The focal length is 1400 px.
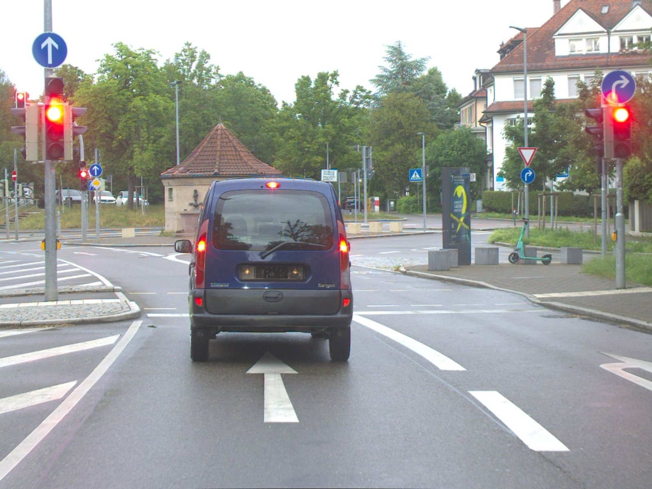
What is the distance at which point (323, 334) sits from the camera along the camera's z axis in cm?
1371

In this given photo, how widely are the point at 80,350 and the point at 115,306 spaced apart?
503 cm

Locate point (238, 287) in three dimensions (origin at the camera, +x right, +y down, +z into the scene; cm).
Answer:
(-83, 41, 1333)

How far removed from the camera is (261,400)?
1125 centimetres

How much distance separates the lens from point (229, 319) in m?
13.3

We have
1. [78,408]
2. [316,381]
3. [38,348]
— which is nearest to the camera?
[78,408]

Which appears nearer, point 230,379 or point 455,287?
point 230,379

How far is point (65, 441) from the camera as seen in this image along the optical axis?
30.3 ft

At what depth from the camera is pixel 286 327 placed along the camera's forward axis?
43.5 feet

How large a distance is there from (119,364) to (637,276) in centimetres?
1501

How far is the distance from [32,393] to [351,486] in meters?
4.84

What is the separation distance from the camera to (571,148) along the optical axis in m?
57.3

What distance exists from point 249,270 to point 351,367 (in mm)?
1441

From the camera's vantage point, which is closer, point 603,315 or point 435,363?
point 435,363

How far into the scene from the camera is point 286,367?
44.8ft

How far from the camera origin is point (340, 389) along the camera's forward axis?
1235cm

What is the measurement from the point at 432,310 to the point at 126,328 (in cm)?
535

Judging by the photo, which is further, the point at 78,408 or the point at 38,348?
the point at 38,348

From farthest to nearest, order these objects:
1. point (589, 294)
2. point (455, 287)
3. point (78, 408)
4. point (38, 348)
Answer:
point (455, 287)
point (589, 294)
point (38, 348)
point (78, 408)

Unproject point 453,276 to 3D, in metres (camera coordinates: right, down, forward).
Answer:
(2.74, 0.67, 30.01)

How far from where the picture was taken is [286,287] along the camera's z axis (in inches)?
526

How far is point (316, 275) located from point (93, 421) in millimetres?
3805

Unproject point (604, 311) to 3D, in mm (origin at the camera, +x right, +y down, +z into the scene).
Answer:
(3946, 945, 19851)
